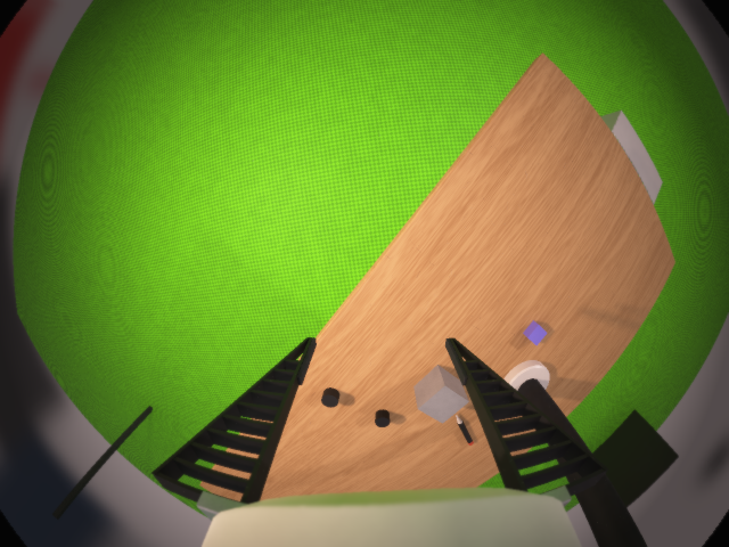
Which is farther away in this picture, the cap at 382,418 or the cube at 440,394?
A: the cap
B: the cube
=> A
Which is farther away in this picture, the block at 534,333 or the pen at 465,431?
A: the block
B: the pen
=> B
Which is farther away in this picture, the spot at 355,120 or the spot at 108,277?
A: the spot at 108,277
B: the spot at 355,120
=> A
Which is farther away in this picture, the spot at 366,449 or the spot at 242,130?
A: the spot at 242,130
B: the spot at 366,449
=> A
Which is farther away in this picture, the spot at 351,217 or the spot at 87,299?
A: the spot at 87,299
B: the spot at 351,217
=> A
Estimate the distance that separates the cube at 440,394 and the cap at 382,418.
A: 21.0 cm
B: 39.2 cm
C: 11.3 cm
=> C
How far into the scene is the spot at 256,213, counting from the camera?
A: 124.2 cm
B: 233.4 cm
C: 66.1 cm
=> A
